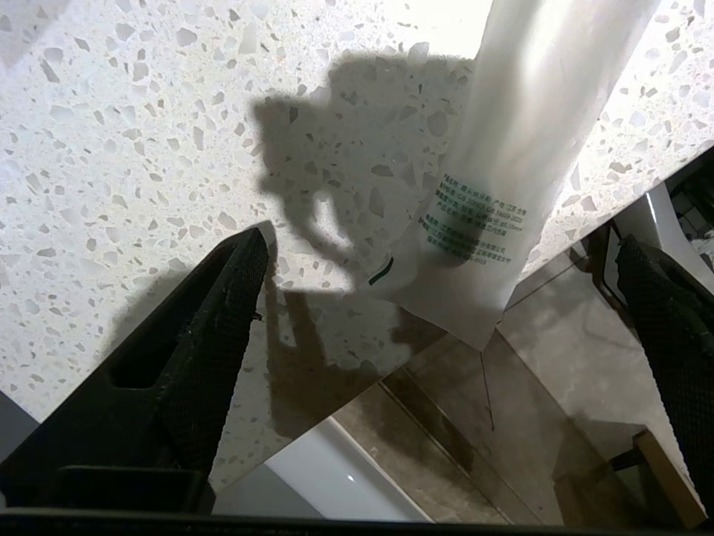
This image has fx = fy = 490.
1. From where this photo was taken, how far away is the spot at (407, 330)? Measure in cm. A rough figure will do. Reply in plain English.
15 cm.
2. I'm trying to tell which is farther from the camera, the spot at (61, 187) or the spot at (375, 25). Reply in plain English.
The spot at (61, 187) is the farther one.
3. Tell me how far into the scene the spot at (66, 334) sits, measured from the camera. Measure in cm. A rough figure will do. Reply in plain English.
Roughly 16 cm from the viewpoint.
